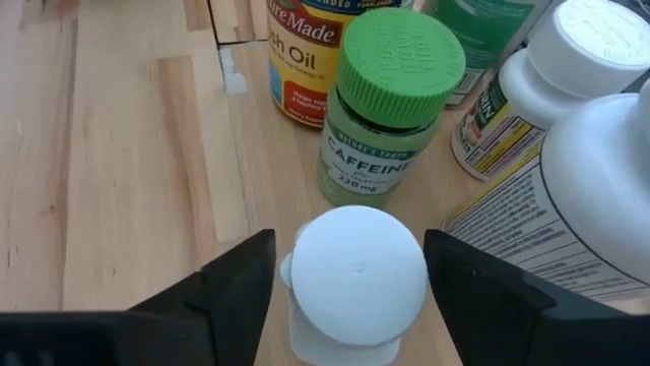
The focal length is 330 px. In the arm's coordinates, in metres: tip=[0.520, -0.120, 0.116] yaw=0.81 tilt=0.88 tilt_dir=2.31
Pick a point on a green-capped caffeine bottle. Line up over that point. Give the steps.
Green-capped caffeine bottle: pixel (391, 102)
Going straight down, the gripper lands at: (354, 240)
Offset right in the image ~ 0.012 m
Offset up in the image ~ 0.043 m
Image right, in the arm's axes = (cos(yaw), sin(yaw)) = (cos(0.81), sin(0.81)) = (0.689, 0.724)
Image up, in the arm's axes = (-sin(yaw), cos(yaw)) = (-0.724, 0.689)
Move = offset right * image right + offset up * image up = 0.012 * (0.689, 0.724) + 0.043 * (-0.724, 0.689) = (-0.023, 0.038) m
Goal = tip + move = (0.520, -0.120) + (-0.023, 0.038) = (0.497, -0.082) m
Distance to move = sqrt((-0.023)**2 + 0.038**2) = 0.044 m
Lined up already (within 0.02 m)? 0.044 >= 0.02, so no
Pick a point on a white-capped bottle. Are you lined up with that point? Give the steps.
White-capped bottle: pixel (353, 285)
Going straight down, the gripper lands at: (354, 240)
Offset right in the image ~ -0.003 m
Offset up in the image ~ -0.018 m
Image right, in the arm's axes = (cos(yaw), sin(yaw)) = (cos(0.81), sin(0.81)) = (0.689, 0.724)
Image up, in the arm's axes = (-sin(yaw), cos(yaw)) = (-0.724, 0.689)
Move = offset right * image right + offset up * image up = -0.003 * (0.689, 0.724) + (-0.018) * (-0.724, 0.689) = (0.011, -0.015) m
Goal = tip + move = (0.520, -0.120) + (0.011, -0.015) = (0.531, -0.135) m
Distance to move = sqrt(0.011**2 + (-0.015)**2) = 0.019 m
Lined up (within 0.02 m)? 0.019 < 0.02, so yes
